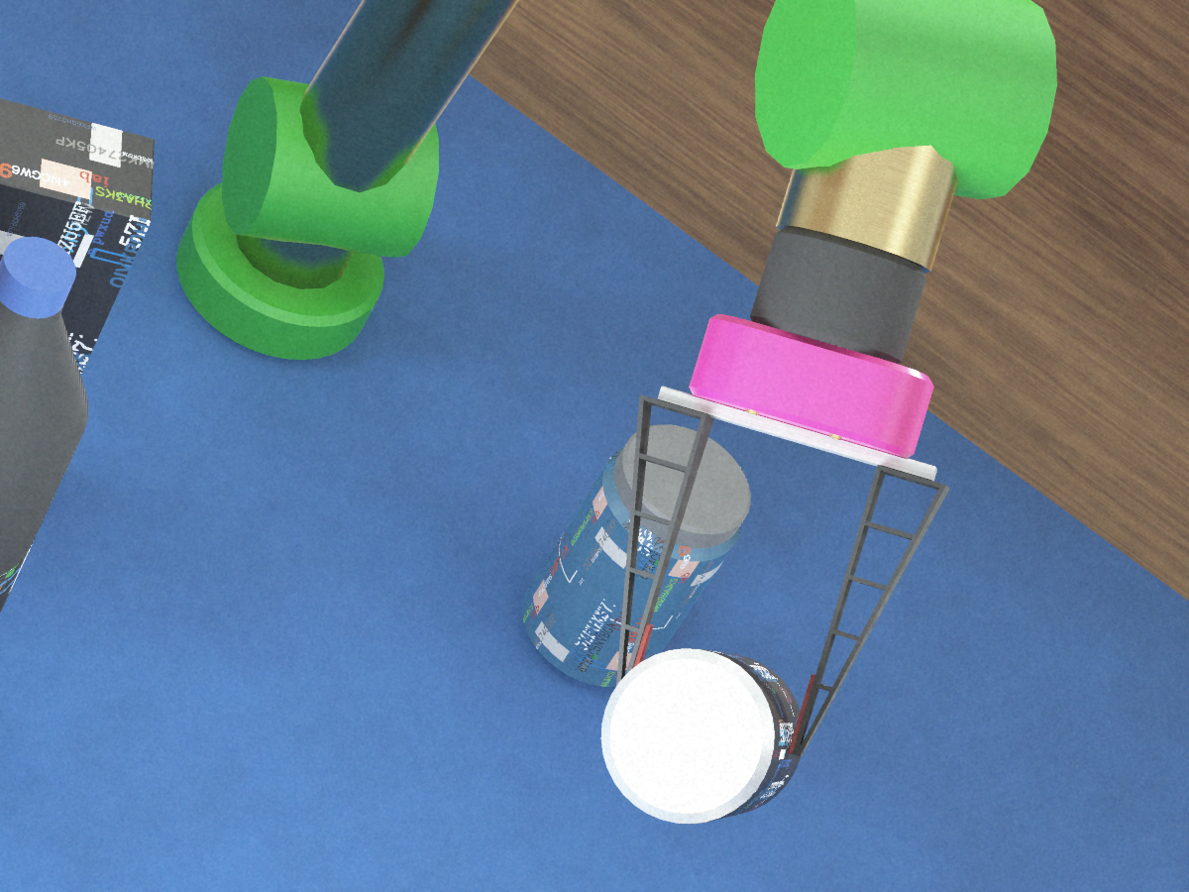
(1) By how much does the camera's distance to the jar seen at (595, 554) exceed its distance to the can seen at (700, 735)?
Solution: 1.4 ft
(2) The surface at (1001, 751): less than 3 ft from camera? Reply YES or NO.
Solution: NO
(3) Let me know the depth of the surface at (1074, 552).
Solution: 6.8 ft
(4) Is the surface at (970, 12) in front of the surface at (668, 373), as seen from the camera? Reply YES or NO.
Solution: YES
